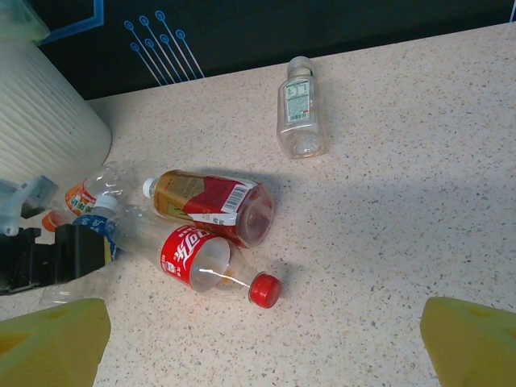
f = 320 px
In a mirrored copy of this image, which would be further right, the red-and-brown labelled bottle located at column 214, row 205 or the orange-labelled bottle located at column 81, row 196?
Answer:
the orange-labelled bottle
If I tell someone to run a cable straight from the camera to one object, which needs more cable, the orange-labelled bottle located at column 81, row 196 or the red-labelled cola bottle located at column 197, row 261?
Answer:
the orange-labelled bottle
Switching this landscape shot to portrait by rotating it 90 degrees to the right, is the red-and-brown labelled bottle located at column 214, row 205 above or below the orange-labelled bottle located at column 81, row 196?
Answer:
below
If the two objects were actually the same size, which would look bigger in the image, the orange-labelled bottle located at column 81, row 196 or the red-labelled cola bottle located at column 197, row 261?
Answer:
the red-labelled cola bottle
